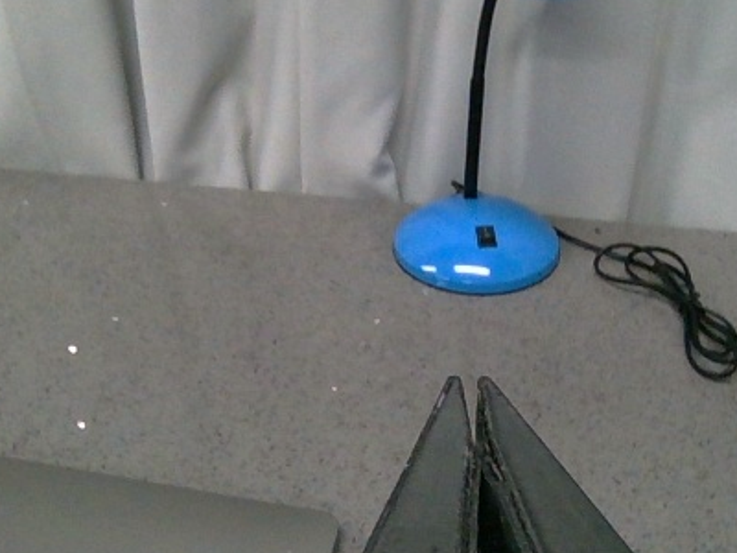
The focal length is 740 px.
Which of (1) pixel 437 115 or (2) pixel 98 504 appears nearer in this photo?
(2) pixel 98 504

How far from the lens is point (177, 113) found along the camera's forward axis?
0.71 m

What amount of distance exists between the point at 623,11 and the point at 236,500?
0.46 m

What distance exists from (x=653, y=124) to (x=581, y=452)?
325 mm

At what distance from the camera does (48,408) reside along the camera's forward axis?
0.48 meters

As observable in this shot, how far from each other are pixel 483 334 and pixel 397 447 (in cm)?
12.6

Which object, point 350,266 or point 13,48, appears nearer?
point 350,266

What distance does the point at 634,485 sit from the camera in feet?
1.36

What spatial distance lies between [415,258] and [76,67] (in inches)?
15.06

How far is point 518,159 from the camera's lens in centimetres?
65.1

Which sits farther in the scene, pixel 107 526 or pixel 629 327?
pixel 629 327

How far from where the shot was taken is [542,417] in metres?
0.46

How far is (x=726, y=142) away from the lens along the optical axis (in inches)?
24.02

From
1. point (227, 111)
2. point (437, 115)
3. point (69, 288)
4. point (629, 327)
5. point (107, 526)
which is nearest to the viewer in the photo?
point (107, 526)

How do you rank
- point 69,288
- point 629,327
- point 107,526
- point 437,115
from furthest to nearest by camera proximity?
point 437,115
point 69,288
point 629,327
point 107,526

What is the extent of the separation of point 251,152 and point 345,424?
1.220ft

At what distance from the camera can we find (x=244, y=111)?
723mm

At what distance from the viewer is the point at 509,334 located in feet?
1.75

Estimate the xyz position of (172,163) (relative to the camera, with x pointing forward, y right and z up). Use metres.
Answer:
(0.740, -0.198, 0.115)

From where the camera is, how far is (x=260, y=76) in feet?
2.30

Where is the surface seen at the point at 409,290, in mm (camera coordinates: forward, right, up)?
(581, 33, -10)

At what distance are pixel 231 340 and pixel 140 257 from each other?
0.498 ft

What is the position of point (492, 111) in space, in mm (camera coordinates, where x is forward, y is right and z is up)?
(628, 108, 144)
